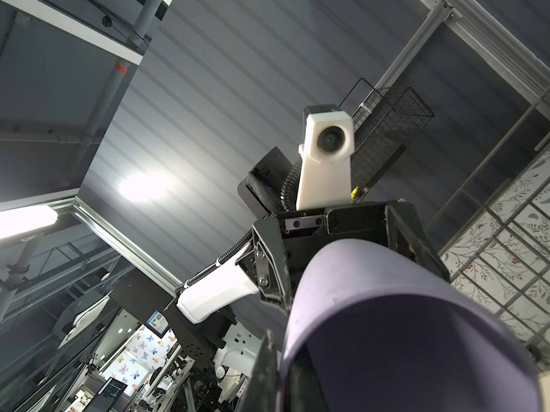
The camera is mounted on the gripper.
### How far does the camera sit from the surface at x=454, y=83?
approx. 23.7 in

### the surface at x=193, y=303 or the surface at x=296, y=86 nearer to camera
the surface at x=193, y=303

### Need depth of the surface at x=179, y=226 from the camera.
approx. 31.0 in

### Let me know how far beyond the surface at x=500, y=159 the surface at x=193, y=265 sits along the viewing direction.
approx. 7.5 in

